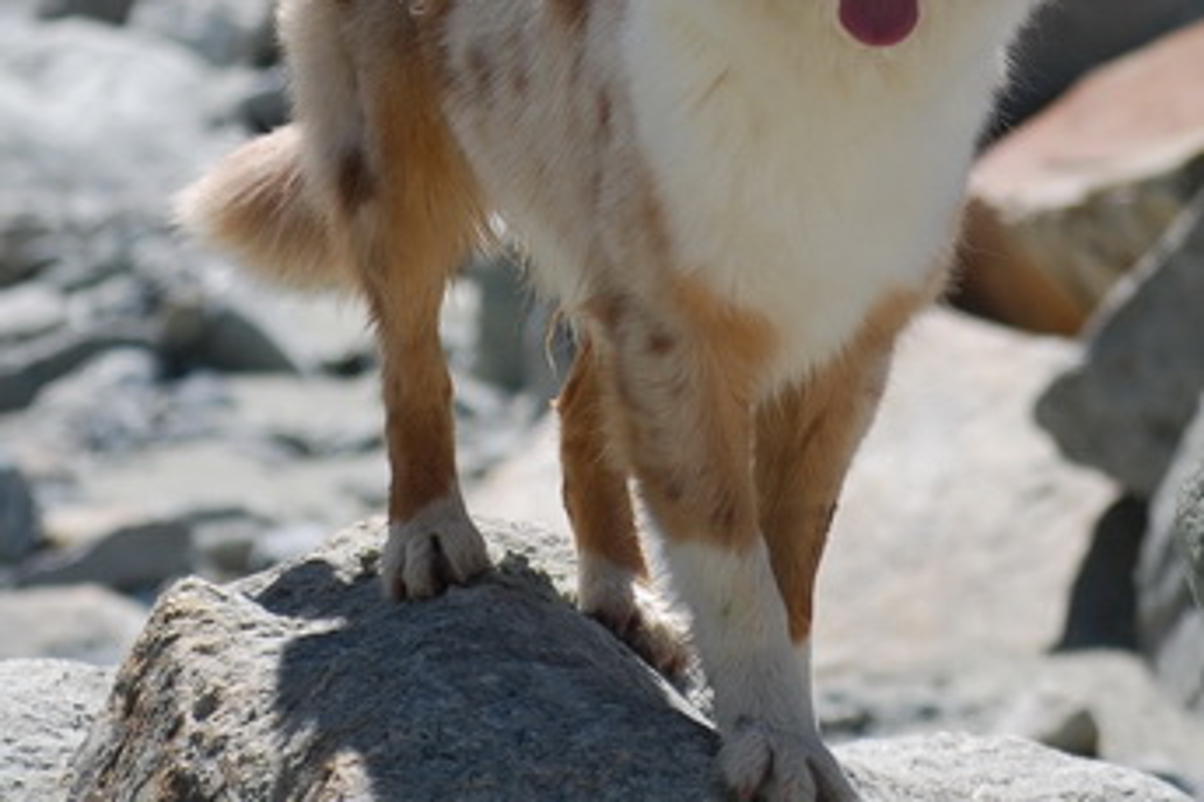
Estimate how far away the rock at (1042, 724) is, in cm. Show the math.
Endpoints: (999, 718), (1101, 751)
True size ~ 27.5 cm
Size in the image = sqrt((1101 - 999)**2 + (751 - 718)**2) = 107 px
Focal length ~ 3210 px
Depth = focal length * true size / size in the image = 3210 * 27.5 / 107 = 825.0 cm
